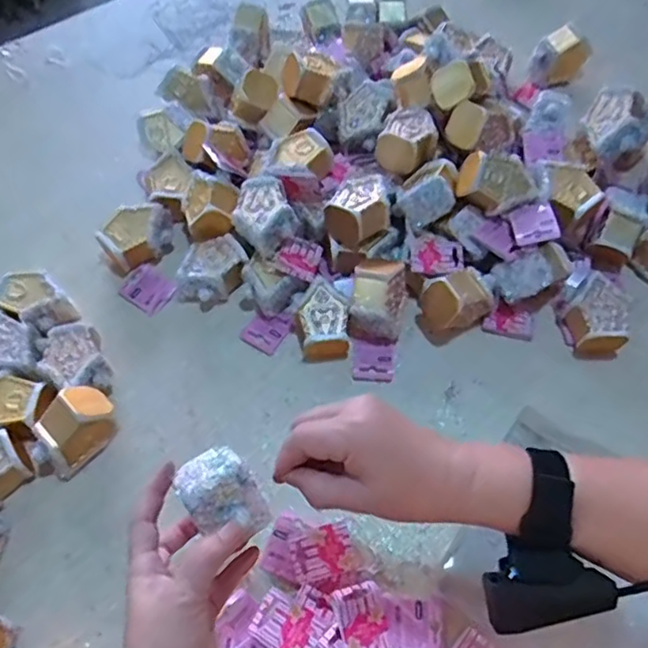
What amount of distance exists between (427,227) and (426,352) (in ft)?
0.487

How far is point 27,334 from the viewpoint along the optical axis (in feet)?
2.159

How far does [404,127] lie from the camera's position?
0.720 m

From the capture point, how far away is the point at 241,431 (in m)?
0.648

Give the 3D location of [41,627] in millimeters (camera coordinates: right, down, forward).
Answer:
(-263, 283, 567)

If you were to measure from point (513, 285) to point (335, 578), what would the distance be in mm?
363

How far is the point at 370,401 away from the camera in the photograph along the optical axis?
1.199 ft

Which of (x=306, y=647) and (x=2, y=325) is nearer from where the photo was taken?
(x=306, y=647)

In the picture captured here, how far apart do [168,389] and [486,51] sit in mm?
656

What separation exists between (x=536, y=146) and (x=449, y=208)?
16.7cm

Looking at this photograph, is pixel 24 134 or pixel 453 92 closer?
pixel 453 92

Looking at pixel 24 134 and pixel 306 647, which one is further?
pixel 24 134

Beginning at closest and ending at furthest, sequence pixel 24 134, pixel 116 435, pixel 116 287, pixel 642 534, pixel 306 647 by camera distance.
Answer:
pixel 642 534 < pixel 306 647 < pixel 116 435 < pixel 116 287 < pixel 24 134

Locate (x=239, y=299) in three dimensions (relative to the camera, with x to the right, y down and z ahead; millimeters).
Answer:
(-100, -30, 721)

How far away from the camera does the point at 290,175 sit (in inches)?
27.47

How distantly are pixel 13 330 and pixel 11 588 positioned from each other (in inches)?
10.29

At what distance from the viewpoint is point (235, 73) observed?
841 millimetres

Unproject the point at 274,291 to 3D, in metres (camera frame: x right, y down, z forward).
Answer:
(-0.055, -0.036, 0.676)

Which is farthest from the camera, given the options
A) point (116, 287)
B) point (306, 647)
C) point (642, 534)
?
point (116, 287)

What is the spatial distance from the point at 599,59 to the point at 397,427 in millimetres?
921

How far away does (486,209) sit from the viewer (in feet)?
2.305

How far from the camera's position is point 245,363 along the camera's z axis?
68.1 cm

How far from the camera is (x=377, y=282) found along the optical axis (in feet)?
2.115
